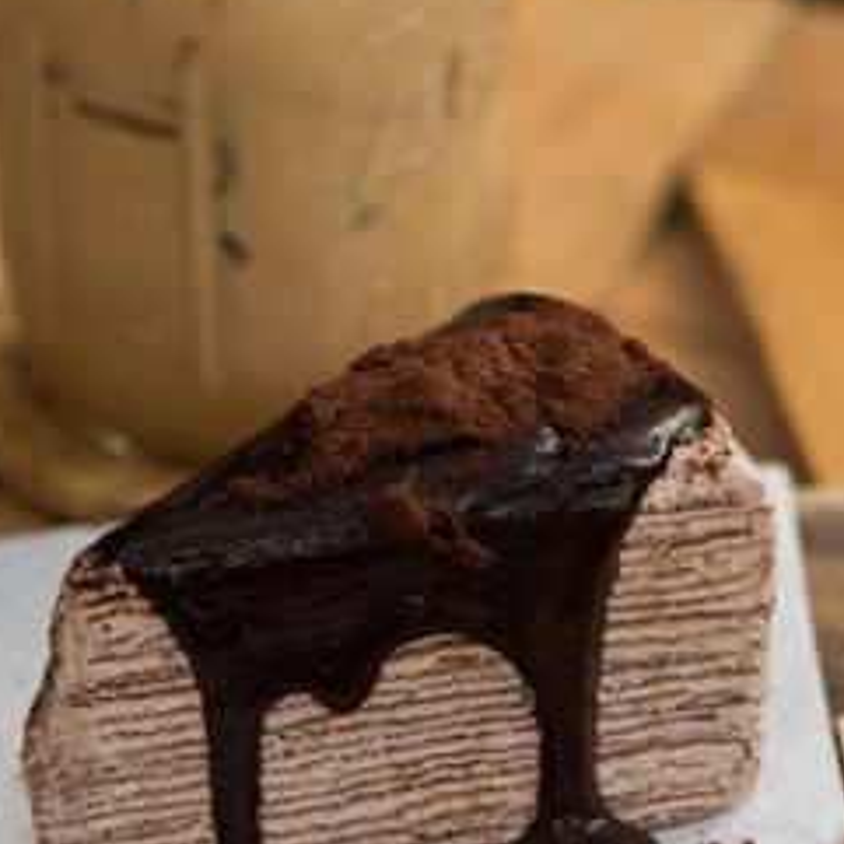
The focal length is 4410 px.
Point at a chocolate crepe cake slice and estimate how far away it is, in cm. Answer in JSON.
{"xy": [411, 635], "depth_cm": 62.6}
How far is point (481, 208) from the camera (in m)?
0.743
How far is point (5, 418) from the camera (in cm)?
75.5
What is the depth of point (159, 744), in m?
0.627
